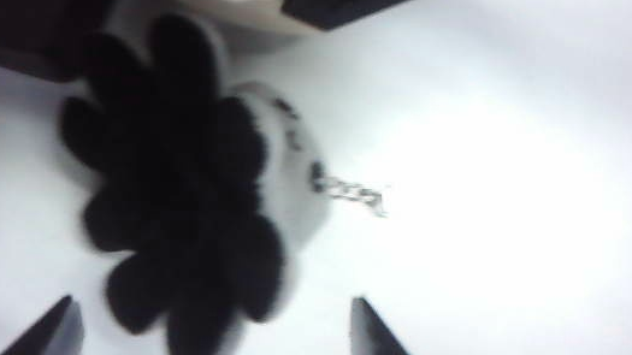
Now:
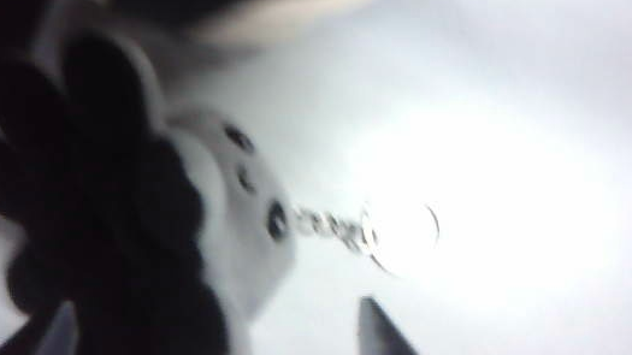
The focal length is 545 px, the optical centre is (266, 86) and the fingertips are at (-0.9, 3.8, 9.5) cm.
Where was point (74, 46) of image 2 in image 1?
[159, 22]
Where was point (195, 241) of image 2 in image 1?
[257, 179]
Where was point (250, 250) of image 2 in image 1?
[297, 197]
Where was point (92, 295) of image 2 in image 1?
[159, 227]
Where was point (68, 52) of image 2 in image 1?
[152, 26]
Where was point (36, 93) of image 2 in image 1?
[123, 60]
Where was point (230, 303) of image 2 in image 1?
[285, 230]
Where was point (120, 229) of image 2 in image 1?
[193, 170]
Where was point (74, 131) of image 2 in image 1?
[154, 92]
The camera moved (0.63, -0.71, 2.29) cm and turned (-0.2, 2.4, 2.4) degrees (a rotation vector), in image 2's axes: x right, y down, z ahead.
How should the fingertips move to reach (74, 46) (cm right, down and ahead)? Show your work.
Match in image 1: (159, 22)
Lens distortion: small
With the camera's turn undone = (159, 22) rotated by (0.2, -2.4, -2.4) degrees = (132, 25)
Shift in x = 132 − 74 = 58 px
Pixels from centre = 132 − 266 = -134 px
Depth = (focal length × move right − pixels from centre × move ahead) ÷ shift = (545 × 0.63 − (-134) × 2.29) ÷ 58 = (343.35 − (-306.86)) ÷ 58 = 650.21 ÷ 58 = 11.2 cm
Right of the camera = (x − centre x) × depth ÷ focal length = (74 − 266) × 11.2 ÷ 545 = -3.9 cm
Down from the camera = (y − centre y) × depth ÷ focal length = (46 − 86) × 11.2 ÷ 545 = -0.8 cm
Offset = (right, down, depth) − fingertips = (-3.9, -0.8, 11.2) − (-0.9, 3.8, 9.5) = (-3.0, -4.6, 1.7) cm
Between the fingers? no
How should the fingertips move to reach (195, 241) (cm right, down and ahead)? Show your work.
Match in image 1: (257, 179)
Lens distortion: small
With the camera's turn undone = (257, 179) rotated by (0.2, -2.4, -2.4) degrees = (238, 178)
Shift in y = 178 − 241 = -63 px
Pixels from centre = 178 − 86 = 92 px
Depth = (focal length × move down − pixels from centre × move ahead) ÷ shift = (545 × (-0.71) − 92 × 2.29) ÷ (-63) = (-386.95 − 210.68) ÷ (-63) = -597.63 ÷ (-63) = 9.5 cm
Right of the camera = (x − centre x) × depth ÷ focal length = (195 − 266) × 9.5 ÷ 545 = -1.2 cm
Down from the camera = (y − centre y) × depth ÷ focal length = (241 − 86) × 9.5 ÷ 545 = 2.7 cm
Offset = (right, down, depth) − fingertips = (-1.2, 2.7, 9.5) − (-0.9, 3.8, 9.5) = (-0.3, -1.1, 0.0) cm
Between the fingers? maybe
